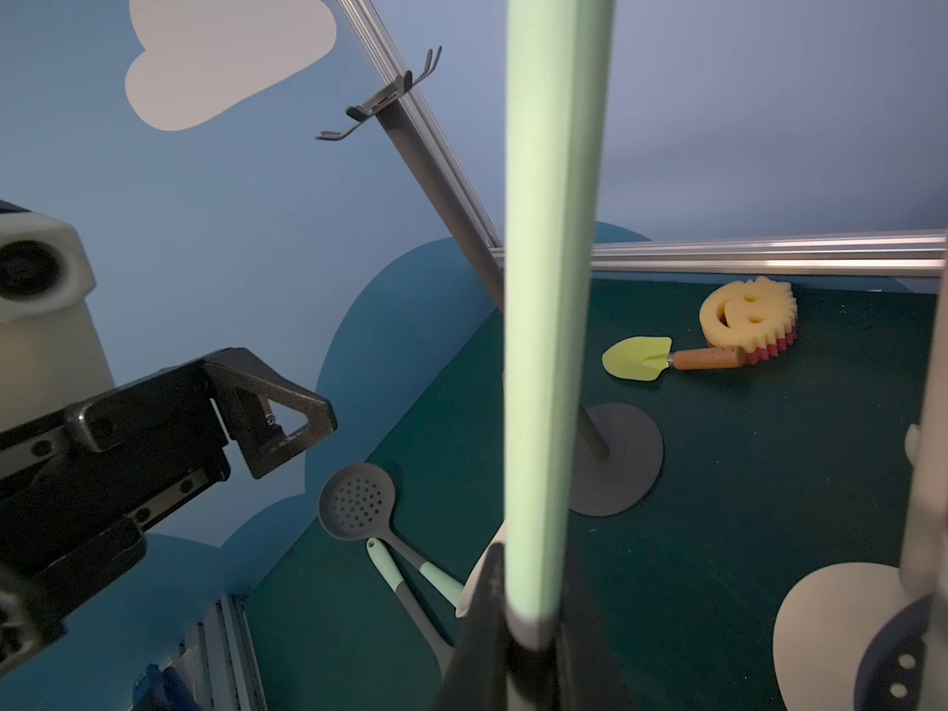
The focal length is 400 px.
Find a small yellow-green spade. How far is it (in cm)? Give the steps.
Pixel: (638, 357)
Edge pixels: (602, 358), (744, 358)
Size in the image = 744 - 602 = 142 px
Real size ~ 18.5 cm
Depth = focal length * real size / size in the image = 400 * 18.5 / 142 = 52.1 cm
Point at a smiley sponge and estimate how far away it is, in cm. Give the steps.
Pixel: (749, 310)
Edge pixels: (737, 281), (763, 359)
Size in the image = sqrt((763 - 737)**2 + (359 - 281)**2) = 82 px
Real size ~ 9.7 cm
Depth = focal length * real size / size in the image = 400 * 9.7 / 82 = 47.3 cm
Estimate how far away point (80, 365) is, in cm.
16.8
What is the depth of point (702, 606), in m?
0.334
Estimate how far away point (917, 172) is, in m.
0.375
